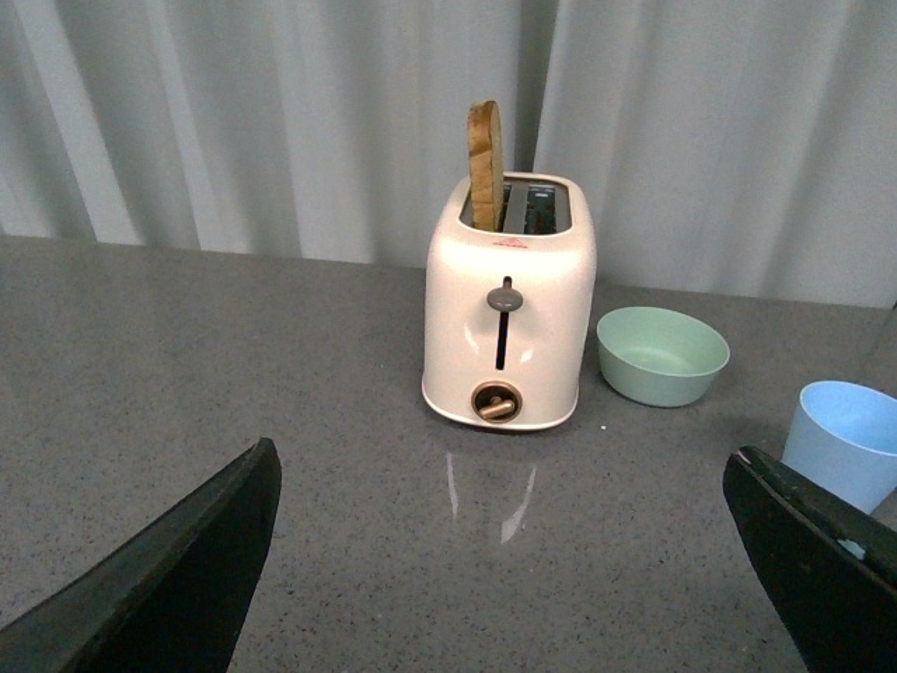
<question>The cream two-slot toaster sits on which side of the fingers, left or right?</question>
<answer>For the cream two-slot toaster, it's right.</answer>
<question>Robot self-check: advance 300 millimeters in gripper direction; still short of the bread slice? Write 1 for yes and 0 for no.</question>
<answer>1</answer>
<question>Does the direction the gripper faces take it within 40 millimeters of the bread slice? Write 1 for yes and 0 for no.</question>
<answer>1</answer>
